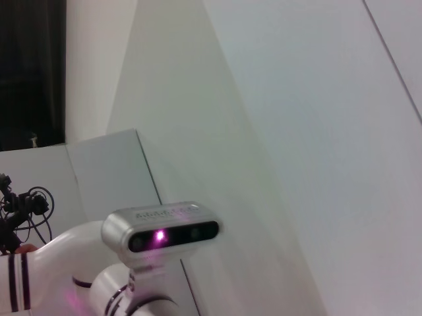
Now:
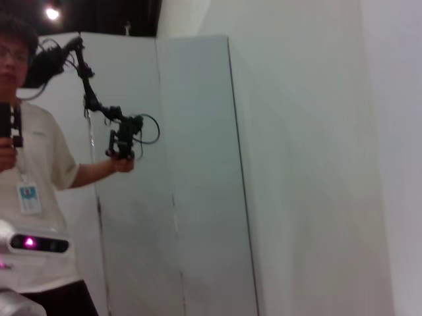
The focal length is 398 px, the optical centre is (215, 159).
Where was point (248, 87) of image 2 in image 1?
[165, 171]
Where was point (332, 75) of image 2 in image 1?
[233, 145]
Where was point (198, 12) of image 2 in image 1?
[104, 114]
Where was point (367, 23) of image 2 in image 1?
[244, 100]
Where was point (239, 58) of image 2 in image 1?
[151, 147]
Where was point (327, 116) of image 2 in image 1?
[238, 180]
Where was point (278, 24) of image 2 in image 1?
[178, 112]
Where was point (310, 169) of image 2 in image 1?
[238, 232]
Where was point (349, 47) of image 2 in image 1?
[239, 120]
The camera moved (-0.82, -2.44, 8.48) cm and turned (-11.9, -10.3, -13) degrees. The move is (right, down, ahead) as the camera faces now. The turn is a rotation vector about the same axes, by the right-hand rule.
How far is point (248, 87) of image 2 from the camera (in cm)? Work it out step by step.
Same point in image 1: (165, 171)
Lens distortion: small
With the camera's turn undone = (165, 171) rotated by (11.9, 10.3, 13) degrees = (244, 85)
Shift in x = 244 - 248 = -4 px, too small to triangulate
Depth ≈ 163.0 cm
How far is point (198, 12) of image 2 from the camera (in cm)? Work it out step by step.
Same point in image 1: (104, 114)
Lens distortion: small
With the camera's turn undone = (104, 114) rotated by (11.9, 10.3, 13) degrees = (197, 14)
Shift in y = 14 - 12 = 2 px, too small to triangulate
Depth ≈ 221.9 cm
